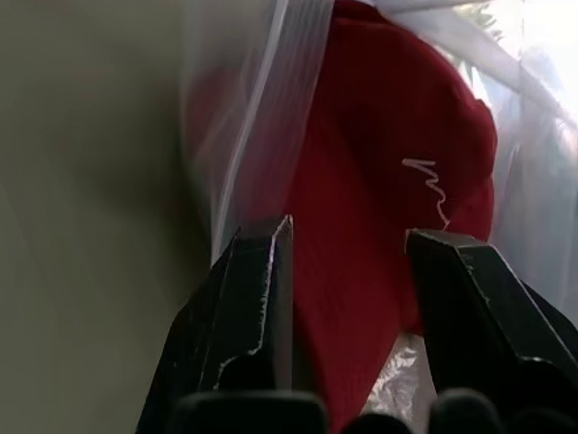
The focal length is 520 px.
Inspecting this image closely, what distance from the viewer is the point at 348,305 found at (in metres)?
0.18

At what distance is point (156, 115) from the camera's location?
0.19 m

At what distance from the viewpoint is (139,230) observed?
15.4 cm

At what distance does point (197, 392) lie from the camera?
6.6 centimetres

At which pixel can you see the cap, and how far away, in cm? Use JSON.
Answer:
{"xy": [390, 175], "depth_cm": 20.7}

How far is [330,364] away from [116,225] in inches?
3.09

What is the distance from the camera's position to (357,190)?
0.664 feet

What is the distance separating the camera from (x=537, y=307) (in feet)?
0.22

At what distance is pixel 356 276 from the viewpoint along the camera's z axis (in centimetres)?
18.8

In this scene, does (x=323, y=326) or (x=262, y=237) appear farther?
(x=323, y=326)

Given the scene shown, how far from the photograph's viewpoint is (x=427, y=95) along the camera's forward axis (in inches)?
7.76

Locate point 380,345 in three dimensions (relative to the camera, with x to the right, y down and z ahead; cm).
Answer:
(3.4, 4.8, 19.1)

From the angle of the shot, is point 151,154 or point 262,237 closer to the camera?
point 262,237

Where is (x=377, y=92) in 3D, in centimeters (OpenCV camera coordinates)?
(3.4, -4.8, 19.7)

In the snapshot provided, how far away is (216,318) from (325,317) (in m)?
0.10

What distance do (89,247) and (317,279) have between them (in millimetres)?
71

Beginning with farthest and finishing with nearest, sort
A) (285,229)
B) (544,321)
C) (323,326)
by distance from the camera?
(323,326)
(285,229)
(544,321)
